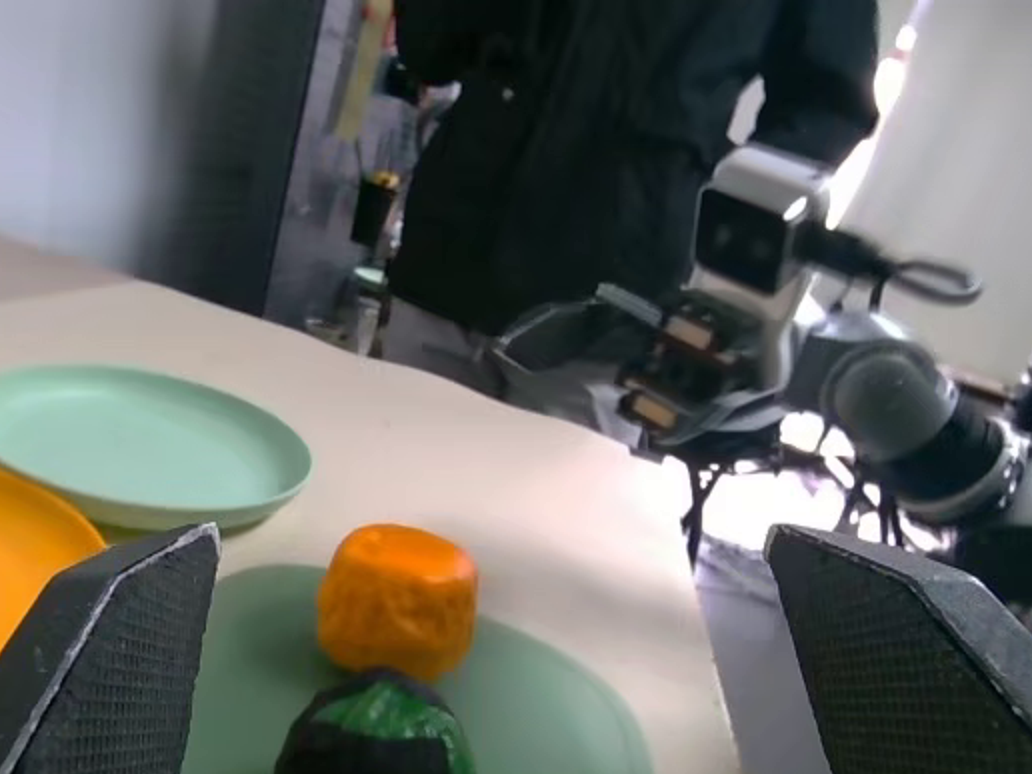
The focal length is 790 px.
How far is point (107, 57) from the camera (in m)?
0.95
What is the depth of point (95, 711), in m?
0.07
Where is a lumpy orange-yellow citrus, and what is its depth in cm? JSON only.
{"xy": [397, 591], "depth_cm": 30.5}
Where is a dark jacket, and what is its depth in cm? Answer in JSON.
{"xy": [571, 159], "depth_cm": 87.8}
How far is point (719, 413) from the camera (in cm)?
34.9
